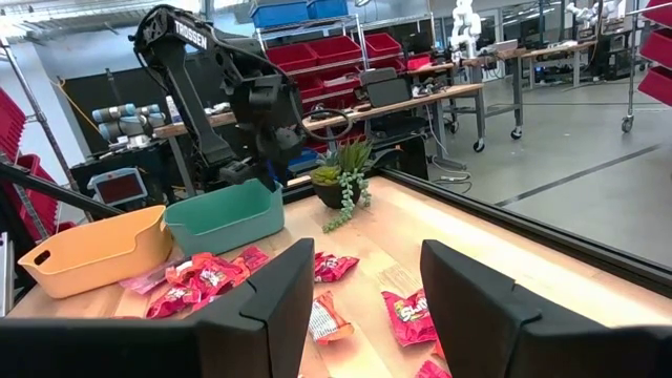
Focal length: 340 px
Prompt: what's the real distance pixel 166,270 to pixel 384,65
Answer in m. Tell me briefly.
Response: Just about 3.32 metres.

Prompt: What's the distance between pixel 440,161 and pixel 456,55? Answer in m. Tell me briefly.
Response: Approximately 1.14 metres.

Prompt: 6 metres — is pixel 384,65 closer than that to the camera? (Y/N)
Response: Y.

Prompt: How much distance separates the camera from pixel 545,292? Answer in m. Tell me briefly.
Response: Looks like 0.34 metres.

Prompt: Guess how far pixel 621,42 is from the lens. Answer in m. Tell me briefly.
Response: 4.38 metres or so.

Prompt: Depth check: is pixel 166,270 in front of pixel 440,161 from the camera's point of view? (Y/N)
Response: Y.

